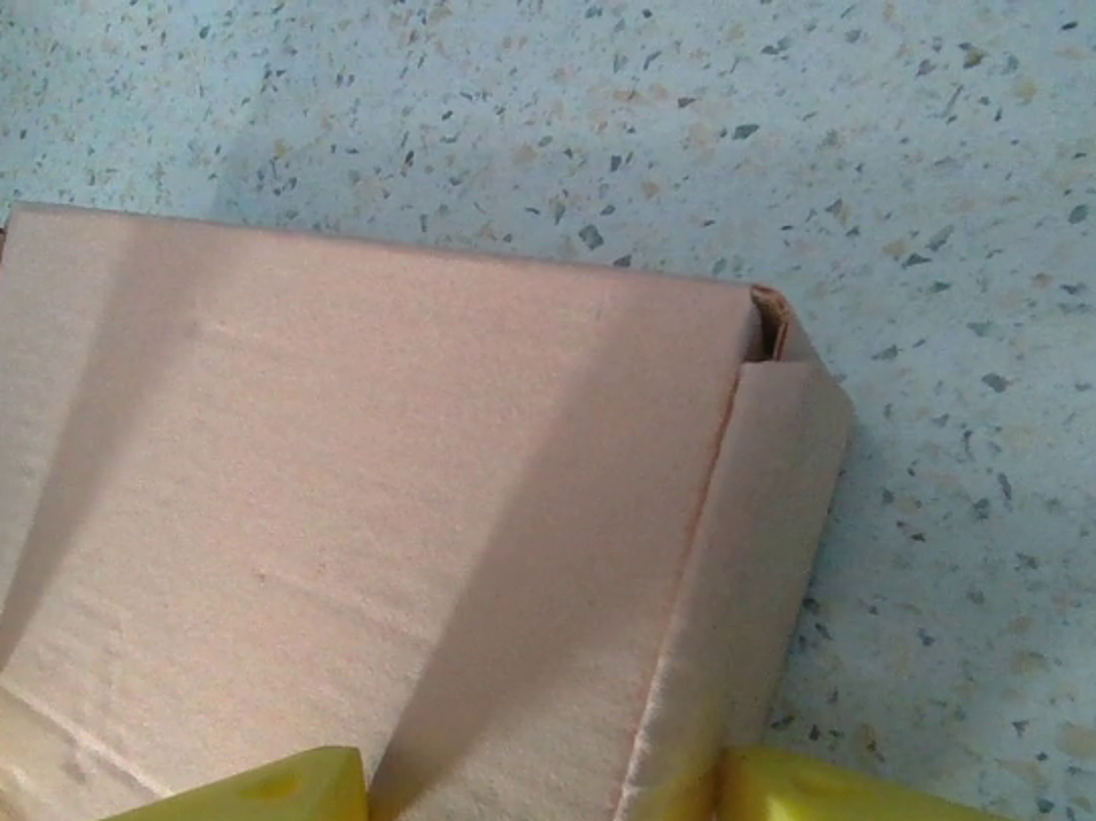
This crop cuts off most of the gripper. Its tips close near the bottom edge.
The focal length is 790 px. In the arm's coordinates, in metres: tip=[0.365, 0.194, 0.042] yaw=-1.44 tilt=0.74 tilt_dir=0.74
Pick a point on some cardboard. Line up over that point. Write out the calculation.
Cardboard: pixel (471, 519)
Going straight down, the gripper lands at: (541, 785)
Gap right in the picture ≈ -0.003 m
Gap up in the picture ≈ 0.031 m
Picture right, in the arm's axes = (cos(yaw), sin(yaw)) = (cos(-1.44), sin(-1.44)) = (0.130, -0.991)
Picture up, in the arm's axes = (-sin(yaw), cos(yaw)) = (0.991, 0.130)
Move = gap right × picture right + gap up × picture up = -0.003 × (0.130, -0.991) + 0.031 × (0.991, 0.130) = (0.030, 0.007) m
Goal = tip + move = (0.365, 0.194) + (0.030, 0.007) = (0.395, 0.201) m
Length of the move = √(0.030² + 0.007²) = 0.031 m
Lined up before moving (within 0.02 m)? 0.031 ≥ 0.02, so no
